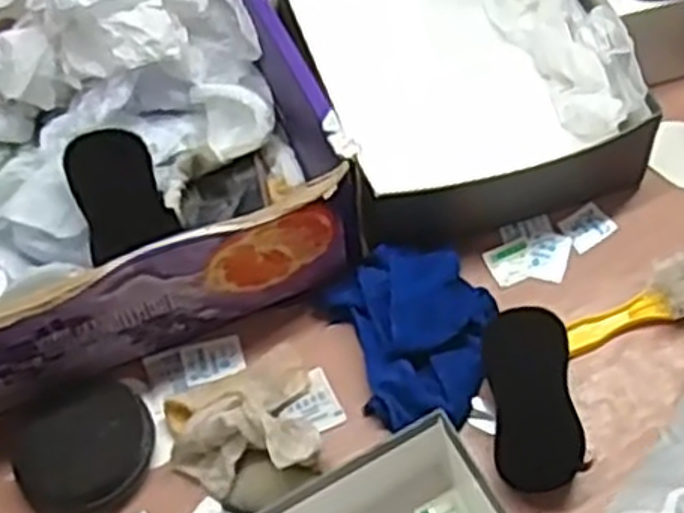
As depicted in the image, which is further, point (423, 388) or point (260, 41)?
point (260, 41)

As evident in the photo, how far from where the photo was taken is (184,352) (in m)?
0.787

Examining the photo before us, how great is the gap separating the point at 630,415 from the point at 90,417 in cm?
39.6

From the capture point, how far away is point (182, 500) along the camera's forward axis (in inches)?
28.41

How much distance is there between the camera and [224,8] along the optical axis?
825 millimetres

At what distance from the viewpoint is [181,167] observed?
0.826 m

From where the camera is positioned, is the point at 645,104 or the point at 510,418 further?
the point at 645,104

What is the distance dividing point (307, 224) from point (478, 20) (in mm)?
292

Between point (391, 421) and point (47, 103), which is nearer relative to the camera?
point (391, 421)

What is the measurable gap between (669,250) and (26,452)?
528 millimetres

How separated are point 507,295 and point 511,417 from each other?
0.399ft

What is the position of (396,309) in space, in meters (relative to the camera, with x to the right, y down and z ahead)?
(0.042, 0.040, 0.747)

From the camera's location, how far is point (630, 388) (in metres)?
0.740

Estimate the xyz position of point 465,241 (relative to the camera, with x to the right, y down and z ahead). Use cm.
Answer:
(10.6, -1.3, 83.0)

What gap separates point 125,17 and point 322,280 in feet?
0.826

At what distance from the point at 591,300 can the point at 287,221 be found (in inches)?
10.61

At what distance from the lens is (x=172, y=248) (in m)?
0.675

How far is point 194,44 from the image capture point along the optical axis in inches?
32.78

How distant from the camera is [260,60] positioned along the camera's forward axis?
32.70 inches

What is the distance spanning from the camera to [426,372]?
74.1 cm

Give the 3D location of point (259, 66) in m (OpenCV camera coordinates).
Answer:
(-0.070, -0.162, 0.838)
